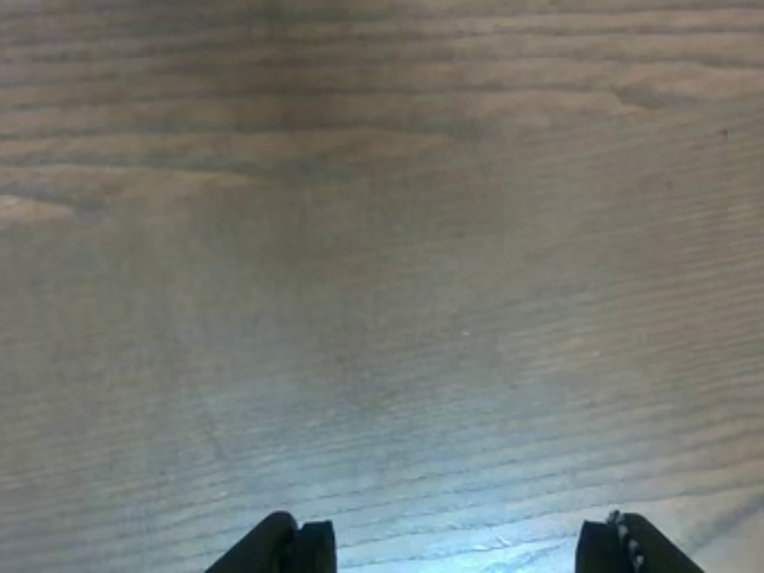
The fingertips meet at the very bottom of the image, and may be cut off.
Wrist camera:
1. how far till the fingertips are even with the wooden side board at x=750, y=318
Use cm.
21.7 centimeters
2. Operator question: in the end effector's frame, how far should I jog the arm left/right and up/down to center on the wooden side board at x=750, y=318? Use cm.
right 13.5 centimeters; down 7.4 centimeters
